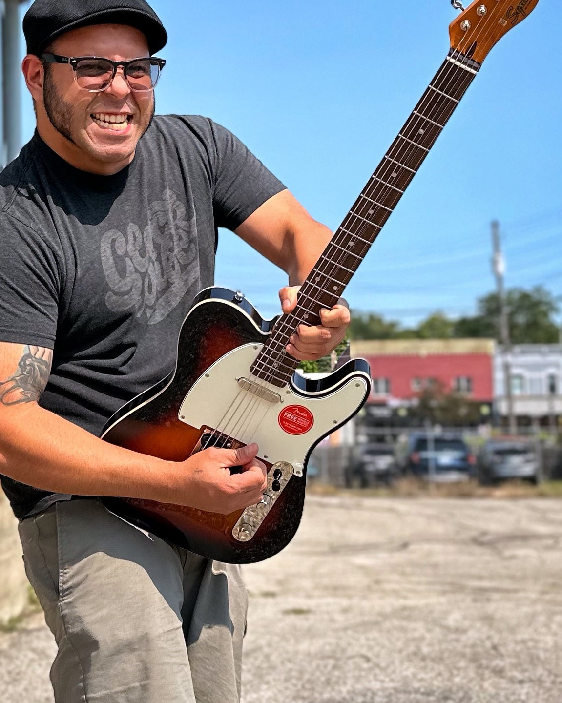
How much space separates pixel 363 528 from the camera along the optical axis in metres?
16.2

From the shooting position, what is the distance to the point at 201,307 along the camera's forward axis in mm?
2549

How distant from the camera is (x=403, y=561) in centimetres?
1187

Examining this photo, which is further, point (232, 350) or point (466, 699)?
point (466, 699)

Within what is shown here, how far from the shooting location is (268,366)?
2619 mm

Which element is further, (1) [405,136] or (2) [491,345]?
(2) [491,345]

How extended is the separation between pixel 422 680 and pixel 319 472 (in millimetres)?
24631

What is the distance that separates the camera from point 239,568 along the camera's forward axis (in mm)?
2907

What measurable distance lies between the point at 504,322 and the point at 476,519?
3787cm

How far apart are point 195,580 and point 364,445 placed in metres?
27.2

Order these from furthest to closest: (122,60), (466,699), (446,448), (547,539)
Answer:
(446,448) → (547,539) → (466,699) → (122,60)

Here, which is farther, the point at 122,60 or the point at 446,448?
the point at 446,448

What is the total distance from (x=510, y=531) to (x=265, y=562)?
4925 mm

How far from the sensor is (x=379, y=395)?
6705 centimetres

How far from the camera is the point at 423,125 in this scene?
2580 millimetres

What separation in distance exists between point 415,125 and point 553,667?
14.6 feet

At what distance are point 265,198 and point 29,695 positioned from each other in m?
3.44

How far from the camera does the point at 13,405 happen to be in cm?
231

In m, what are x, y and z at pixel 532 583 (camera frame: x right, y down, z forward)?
(2.34, 2.15, 10.00)

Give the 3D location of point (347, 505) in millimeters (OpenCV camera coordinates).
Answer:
(1374, 3177, 22160)

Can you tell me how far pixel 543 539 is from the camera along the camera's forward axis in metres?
14.5

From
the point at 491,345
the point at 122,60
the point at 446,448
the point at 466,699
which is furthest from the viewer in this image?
the point at 491,345

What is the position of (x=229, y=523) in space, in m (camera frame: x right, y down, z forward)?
(-0.13, 0.43, 2.66)
